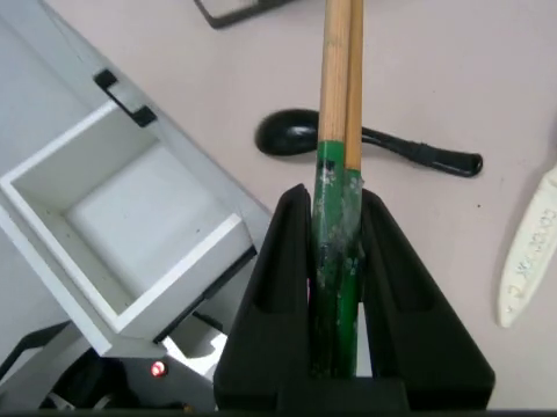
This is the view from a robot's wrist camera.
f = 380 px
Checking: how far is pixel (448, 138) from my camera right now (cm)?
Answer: 29.0 cm
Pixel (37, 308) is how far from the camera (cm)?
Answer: 105.2 cm
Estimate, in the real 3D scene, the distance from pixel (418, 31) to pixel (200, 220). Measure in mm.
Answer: 506 mm
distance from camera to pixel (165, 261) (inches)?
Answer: 27.6 in
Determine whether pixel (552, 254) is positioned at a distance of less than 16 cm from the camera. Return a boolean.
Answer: False
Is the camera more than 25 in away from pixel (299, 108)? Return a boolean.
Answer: False
